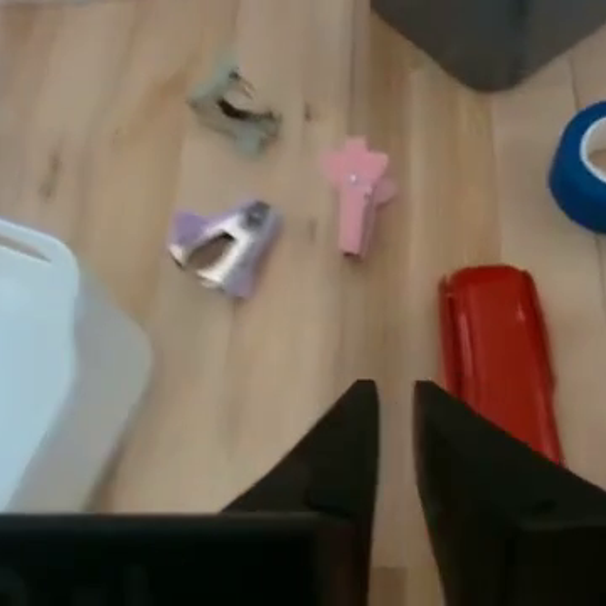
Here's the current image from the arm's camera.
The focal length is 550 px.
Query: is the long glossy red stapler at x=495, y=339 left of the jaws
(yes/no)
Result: No
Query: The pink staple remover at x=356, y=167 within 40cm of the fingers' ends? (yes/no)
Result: Yes
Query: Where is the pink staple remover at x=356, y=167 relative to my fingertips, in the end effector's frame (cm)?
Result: Left by 0.7cm, up by 3.1cm, forward by 16.3cm
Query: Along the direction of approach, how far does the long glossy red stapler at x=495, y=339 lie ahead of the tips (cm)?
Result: 9.9cm
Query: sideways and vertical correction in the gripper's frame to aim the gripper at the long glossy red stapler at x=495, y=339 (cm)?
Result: Right by 4.7cm, down by 2.8cm
